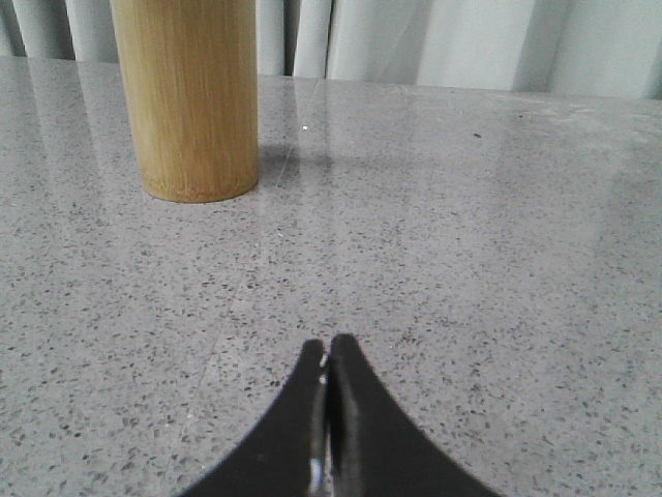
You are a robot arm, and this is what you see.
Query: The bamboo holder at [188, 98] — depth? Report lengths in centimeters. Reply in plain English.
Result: The bamboo holder at [188, 98] appears at a camera distance of 29.2 cm.
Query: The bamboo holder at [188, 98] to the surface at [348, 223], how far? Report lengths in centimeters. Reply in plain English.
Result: The straight-line distance between the bamboo holder at [188, 98] and the surface at [348, 223] is 11.8 cm.
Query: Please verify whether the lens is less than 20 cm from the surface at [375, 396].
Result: Yes
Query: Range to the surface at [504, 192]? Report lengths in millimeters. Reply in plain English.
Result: Measured from the camera, the surface at [504, 192] is 370 mm away.
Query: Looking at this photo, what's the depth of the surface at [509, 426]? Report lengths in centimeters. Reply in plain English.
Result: Seen from the camera, the surface at [509, 426] lies at a depth of 18.7 cm.
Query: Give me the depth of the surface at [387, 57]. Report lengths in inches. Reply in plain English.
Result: Looking through the camera, the surface at [387, 57] is about 25.8 in away.
